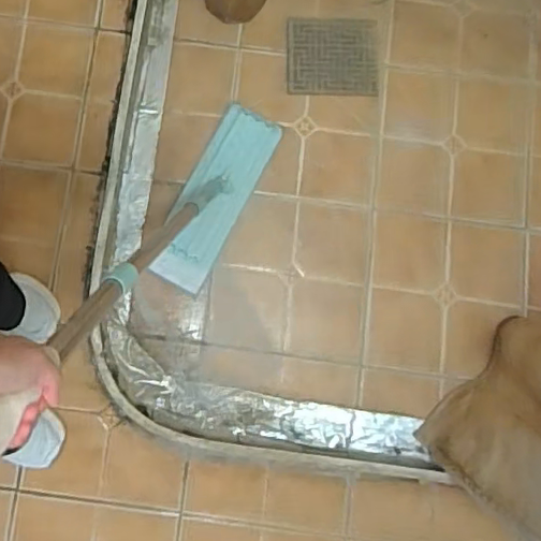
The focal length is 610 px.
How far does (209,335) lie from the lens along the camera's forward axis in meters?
1.19

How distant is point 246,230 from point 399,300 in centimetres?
32.3

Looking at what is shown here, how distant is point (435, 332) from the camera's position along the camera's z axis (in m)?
1.23

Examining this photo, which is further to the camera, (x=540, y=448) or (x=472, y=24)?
(x=472, y=24)

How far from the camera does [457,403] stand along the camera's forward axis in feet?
4.01

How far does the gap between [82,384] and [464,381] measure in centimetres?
71.4

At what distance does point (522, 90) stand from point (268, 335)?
28.29 inches

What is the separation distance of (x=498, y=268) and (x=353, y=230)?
0.29 metres

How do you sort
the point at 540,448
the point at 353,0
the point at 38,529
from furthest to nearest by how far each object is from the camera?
the point at 353,0 > the point at 38,529 > the point at 540,448

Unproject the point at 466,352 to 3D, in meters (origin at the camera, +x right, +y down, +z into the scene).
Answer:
(0.361, 0.144, 1.232)

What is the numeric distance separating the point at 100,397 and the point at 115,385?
0.06 meters

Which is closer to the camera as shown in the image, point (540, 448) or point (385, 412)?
point (540, 448)

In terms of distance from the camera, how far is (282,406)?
3.914 ft

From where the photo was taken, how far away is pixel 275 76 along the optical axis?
122.1 centimetres

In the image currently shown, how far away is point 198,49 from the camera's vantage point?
3.987 ft

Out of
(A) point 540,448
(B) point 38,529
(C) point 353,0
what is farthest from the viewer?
(C) point 353,0

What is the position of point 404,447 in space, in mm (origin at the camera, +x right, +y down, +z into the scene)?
(236, 313, 1212)

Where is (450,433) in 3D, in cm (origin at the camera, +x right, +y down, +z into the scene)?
(30.6, 27.4, 116.3)

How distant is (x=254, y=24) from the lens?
1.22m

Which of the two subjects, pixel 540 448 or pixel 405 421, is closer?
pixel 540 448

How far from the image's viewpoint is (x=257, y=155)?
1203 millimetres

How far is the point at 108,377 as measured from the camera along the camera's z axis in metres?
1.11

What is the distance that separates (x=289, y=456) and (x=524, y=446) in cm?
38.5
